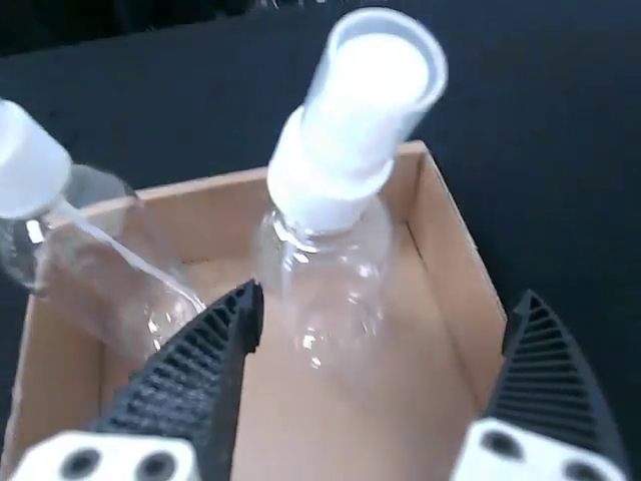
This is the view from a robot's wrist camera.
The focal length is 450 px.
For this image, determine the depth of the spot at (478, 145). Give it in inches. 9.6in
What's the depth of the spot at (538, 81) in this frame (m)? 0.262m
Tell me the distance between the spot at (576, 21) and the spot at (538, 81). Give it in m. 0.061m
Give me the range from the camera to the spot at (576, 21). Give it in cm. 28.3cm
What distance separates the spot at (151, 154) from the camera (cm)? 26.0cm
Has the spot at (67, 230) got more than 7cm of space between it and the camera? Yes
